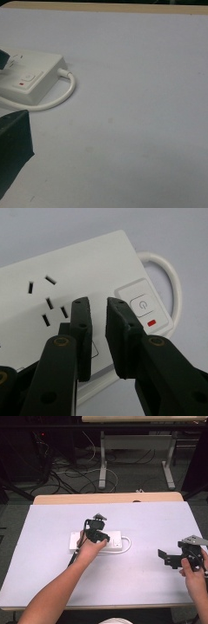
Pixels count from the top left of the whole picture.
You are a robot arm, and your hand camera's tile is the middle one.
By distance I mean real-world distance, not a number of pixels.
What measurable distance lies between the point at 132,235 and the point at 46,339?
0.410ft

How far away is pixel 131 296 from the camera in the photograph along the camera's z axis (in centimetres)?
13.4

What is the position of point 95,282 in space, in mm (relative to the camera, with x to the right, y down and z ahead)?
(-6, -20, 128)

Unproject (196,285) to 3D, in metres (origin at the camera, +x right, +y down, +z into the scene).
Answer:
(0.087, -0.025, 0.188)

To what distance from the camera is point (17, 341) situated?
0.105m

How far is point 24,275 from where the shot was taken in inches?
4.47

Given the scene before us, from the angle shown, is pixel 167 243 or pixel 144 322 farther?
pixel 167 243

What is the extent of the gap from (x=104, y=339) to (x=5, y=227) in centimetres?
11.8

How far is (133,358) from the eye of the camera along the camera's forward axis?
74 millimetres

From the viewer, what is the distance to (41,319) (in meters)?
0.111

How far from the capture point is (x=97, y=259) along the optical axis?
13.2 cm

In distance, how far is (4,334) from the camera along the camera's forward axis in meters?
0.103

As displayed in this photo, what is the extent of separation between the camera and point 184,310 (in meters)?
0.178

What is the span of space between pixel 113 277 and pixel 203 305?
10.3cm

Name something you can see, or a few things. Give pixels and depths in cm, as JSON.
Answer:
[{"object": "square switch", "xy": [141, 303], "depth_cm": 13.4}]

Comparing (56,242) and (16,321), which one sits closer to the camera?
(16,321)

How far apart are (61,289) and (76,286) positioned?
0.034 feet

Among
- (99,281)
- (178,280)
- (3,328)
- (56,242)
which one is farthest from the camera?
(178,280)
